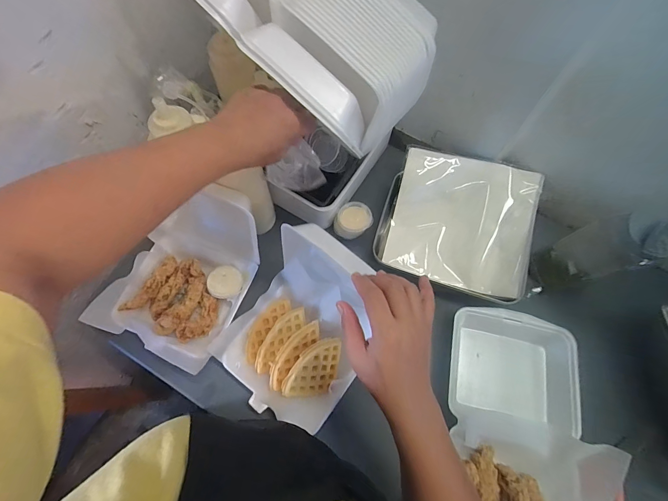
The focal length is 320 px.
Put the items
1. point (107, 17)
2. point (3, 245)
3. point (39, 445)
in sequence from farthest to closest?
point (107, 17) > point (3, 245) > point (39, 445)

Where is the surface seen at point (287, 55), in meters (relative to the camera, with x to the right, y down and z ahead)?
(-0.049, -0.206, 0.335)

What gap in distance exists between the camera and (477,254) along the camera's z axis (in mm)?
548

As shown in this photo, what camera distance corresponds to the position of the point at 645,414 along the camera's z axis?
1.698 feet

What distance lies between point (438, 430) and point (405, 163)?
0.44 m

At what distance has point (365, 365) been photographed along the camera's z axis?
1.017ft

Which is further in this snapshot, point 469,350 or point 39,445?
point 469,350

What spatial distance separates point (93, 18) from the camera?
46.6cm

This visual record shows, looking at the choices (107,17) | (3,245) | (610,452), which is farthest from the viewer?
(107,17)

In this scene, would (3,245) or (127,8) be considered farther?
(127,8)

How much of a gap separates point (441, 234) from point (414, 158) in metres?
0.15

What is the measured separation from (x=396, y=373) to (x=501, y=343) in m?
0.32

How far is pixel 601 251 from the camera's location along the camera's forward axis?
1.502ft

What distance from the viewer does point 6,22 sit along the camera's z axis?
1.288 feet

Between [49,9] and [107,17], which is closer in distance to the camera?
[49,9]

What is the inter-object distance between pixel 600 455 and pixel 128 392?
1.19m

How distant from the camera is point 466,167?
571 millimetres

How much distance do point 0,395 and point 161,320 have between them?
1.162 ft

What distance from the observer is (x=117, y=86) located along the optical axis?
21.27 inches

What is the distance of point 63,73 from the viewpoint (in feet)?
1.54

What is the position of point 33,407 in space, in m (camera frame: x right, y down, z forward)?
(-0.162, 0.085, 0.171)

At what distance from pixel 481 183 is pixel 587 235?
6.95 inches

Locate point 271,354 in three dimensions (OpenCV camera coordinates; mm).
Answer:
(-95, 157, 481)
